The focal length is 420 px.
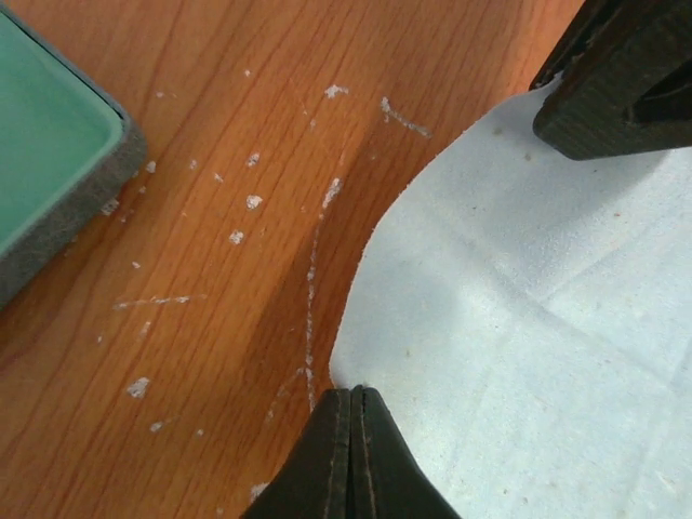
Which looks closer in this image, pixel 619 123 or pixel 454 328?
pixel 619 123

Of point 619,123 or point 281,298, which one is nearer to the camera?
point 619,123

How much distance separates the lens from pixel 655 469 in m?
0.13

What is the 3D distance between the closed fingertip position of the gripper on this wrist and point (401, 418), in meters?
0.03

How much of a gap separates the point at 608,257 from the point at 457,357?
0.186 ft

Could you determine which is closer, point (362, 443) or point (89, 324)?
point (362, 443)

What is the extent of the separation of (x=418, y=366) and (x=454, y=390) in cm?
1.4

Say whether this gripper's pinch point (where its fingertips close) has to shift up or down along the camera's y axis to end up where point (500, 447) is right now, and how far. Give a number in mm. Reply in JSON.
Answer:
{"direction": "down", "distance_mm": 20}

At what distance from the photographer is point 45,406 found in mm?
120

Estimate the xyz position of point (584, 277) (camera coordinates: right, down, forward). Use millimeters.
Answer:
(75, 5, 130)

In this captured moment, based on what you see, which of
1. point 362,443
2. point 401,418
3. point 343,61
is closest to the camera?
point 362,443

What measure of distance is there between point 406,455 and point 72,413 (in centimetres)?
10.5

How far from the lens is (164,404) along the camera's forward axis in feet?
0.40

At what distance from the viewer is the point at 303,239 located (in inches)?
5.18

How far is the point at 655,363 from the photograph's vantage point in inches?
5.10

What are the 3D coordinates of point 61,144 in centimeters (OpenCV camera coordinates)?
(-8.7, -3.6, 12.9)

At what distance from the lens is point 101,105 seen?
11.8cm

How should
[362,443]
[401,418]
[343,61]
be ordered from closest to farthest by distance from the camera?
1. [362,443]
2. [401,418]
3. [343,61]

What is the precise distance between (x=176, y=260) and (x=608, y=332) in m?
0.14

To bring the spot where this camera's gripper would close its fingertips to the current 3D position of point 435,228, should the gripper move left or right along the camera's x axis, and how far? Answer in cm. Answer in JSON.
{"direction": "right", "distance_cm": 2.5}

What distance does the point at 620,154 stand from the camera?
8.3cm

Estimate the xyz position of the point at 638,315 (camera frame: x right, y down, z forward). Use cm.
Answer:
(9.3, 1.7, 13.1)

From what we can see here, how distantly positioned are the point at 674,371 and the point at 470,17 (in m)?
0.13

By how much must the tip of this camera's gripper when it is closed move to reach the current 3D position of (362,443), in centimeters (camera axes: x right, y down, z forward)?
(0.2, -0.4, -2.4)

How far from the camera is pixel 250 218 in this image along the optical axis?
0.13 meters

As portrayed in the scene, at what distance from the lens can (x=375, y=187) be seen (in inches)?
5.33

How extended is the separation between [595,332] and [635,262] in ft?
0.08
